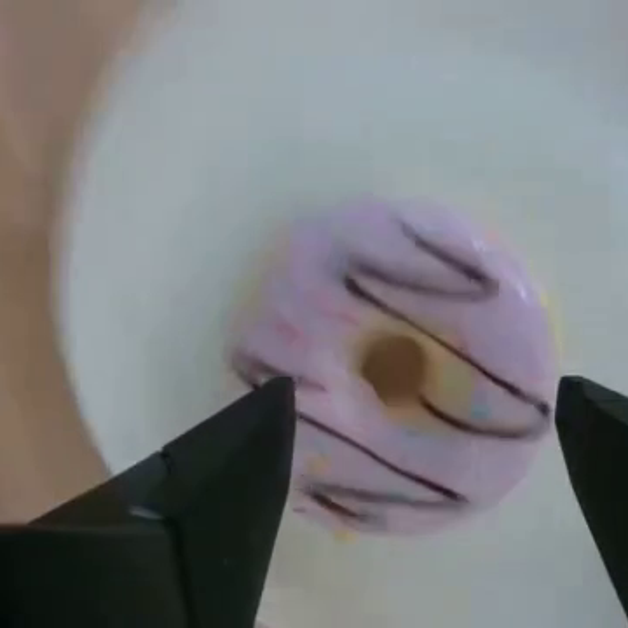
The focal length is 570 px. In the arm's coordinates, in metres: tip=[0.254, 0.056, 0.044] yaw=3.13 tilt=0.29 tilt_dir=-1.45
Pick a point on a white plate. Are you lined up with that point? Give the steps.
White plate: at (614, 124)
Where the gripper would land: (429, 360)
Gap right in the image ≈ 0.051 m
Gap up in the image ≈ 0.068 m
Image right, in the arm's axes = (cos(yaw), sin(yaw)) = (cos(3.13), sin(3.13)) = (-1.000, 0.012)
Image up, in the arm's axes = (-sin(yaw), cos(yaw)) = (-0.012, -1.000)
Move = gap right * image right + gap up * image up = 0.051 * (-1.000, 0.012) + 0.068 * (-0.012, -1.000) = (-0.052, -0.067) m
Target = tip + move = (0.254, 0.056) + (-0.052, -0.067) = (0.202, -0.011) m
Distance to move = sqrt((-0.052)^2 + (-0.067)^2) = 0.085 m
Lined up (within 0.02 m)? 0.085 >= 0.02, so no
